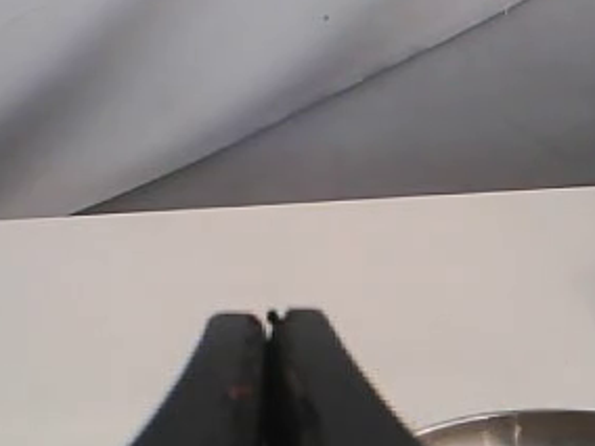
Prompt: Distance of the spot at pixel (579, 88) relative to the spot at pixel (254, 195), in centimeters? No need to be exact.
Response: Roughly 26 centimetres

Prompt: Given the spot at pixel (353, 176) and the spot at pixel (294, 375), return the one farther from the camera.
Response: The spot at pixel (353, 176)

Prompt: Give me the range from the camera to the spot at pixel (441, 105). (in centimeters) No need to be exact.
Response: Roughly 78 centimetres

